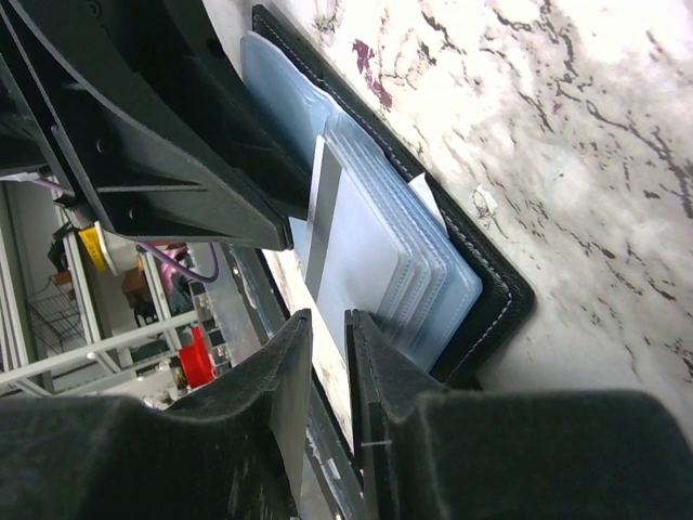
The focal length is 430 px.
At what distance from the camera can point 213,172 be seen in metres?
0.15

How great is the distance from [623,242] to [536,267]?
21mm

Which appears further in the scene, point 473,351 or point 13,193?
point 13,193

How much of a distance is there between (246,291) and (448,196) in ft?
1.09

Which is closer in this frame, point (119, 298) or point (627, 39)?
point (627, 39)

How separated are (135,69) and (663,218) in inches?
7.18

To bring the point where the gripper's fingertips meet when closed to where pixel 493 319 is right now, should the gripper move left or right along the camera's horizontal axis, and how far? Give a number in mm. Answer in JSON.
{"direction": "right", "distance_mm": 41}

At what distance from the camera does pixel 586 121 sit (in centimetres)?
7.3

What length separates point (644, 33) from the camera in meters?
0.06

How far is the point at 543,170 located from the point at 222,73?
139 mm

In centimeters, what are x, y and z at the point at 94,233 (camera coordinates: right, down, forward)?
(-136.8, -15.9, 225.6)

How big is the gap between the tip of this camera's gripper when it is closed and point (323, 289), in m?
0.04

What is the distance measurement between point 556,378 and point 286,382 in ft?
0.20

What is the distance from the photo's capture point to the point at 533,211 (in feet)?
0.29

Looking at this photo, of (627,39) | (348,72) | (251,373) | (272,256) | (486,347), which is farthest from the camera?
(272,256)

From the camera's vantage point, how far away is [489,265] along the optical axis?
0.328ft

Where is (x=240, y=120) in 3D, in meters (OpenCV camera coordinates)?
(-0.044, -0.057, 0.171)

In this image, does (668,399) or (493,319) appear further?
(493,319)

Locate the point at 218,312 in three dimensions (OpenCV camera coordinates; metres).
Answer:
(-0.246, 0.092, 0.793)

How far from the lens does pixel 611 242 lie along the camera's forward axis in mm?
75

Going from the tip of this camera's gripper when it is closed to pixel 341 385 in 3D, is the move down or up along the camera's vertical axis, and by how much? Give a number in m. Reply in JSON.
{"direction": "down", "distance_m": 0.051}

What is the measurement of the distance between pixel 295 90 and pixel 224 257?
375 mm

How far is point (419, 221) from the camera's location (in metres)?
0.11

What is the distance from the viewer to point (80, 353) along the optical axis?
1.97 m

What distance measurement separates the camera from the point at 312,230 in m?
0.17

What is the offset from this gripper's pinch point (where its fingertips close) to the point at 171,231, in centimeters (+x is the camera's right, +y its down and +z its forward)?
(-6.8, -3.3, 2.6)

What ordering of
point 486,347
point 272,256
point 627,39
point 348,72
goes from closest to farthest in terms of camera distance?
point 627,39 < point 486,347 < point 348,72 < point 272,256
